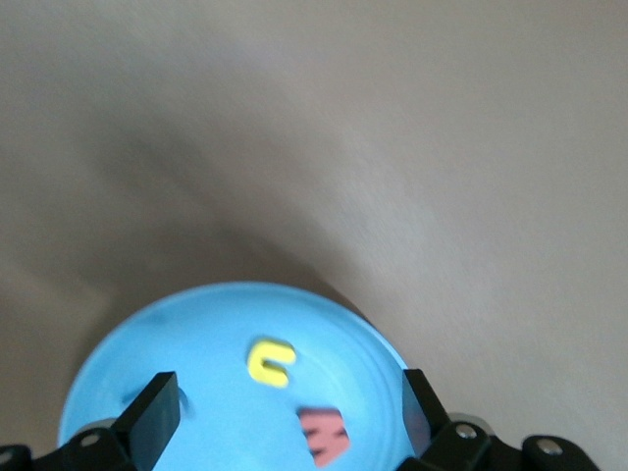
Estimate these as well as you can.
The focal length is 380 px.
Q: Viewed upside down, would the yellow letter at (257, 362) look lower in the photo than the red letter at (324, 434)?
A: yes
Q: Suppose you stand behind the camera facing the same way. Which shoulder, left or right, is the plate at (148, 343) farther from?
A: right
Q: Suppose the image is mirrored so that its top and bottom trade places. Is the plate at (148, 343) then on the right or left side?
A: left
